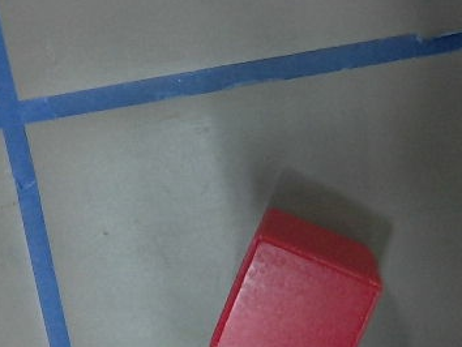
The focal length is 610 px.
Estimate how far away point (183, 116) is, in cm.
25.6
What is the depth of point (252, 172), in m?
0.26
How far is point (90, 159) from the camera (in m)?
0.26
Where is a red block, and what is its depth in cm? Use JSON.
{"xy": [308, 286], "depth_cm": 21.0}
